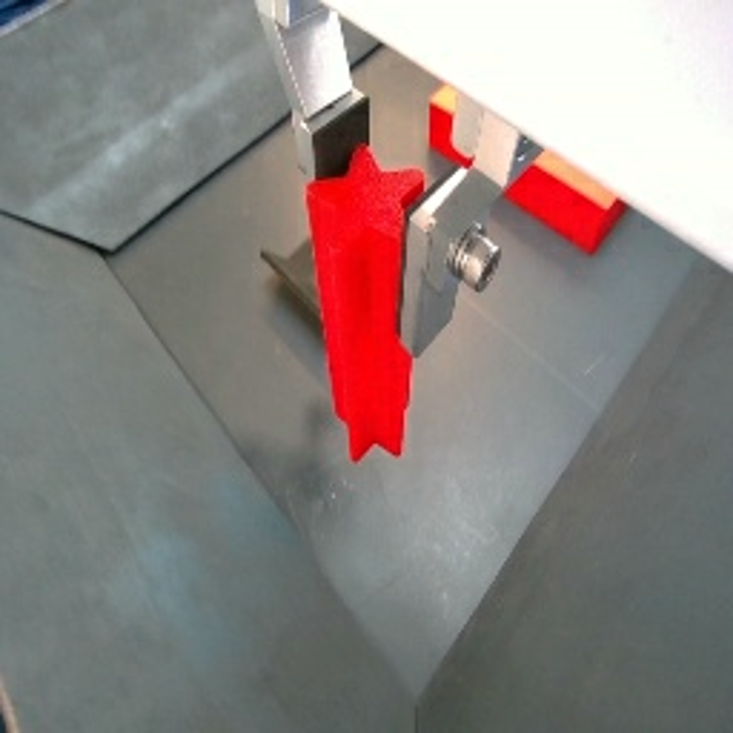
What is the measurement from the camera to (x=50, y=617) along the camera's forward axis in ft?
0.772

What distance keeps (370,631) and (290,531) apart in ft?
0.282

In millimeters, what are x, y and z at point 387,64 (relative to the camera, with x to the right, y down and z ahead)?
(45, -342, 671)

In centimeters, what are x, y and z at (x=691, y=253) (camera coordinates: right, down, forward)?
(35.2, -9.0, 46.8)

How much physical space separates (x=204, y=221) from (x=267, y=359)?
0.192 meters

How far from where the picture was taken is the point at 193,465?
36.4 cm

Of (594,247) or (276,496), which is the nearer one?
(276,496)

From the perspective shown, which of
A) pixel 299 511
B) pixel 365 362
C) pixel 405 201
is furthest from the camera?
pixel 299 511

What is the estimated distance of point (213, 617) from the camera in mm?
281

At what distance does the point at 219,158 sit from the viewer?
0.594 meters

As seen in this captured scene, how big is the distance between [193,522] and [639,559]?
0.976 ft

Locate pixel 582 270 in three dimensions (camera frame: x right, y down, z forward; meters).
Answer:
(0.238, -0.076, 0.471)

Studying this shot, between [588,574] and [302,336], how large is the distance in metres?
0.302

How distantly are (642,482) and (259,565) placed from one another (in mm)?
276

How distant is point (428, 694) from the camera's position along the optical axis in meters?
0.311

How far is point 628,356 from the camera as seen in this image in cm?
42.2

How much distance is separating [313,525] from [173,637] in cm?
14.1

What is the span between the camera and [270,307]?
0.488 metres

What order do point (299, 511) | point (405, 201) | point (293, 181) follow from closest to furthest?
point (405, 201)
point (299, 511)
point (293, 181)

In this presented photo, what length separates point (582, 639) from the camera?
260 millimetres

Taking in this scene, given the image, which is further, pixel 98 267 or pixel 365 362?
pixel 98 267

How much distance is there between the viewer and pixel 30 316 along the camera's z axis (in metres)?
0.395

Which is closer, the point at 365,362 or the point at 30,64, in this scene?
the point at 365,362
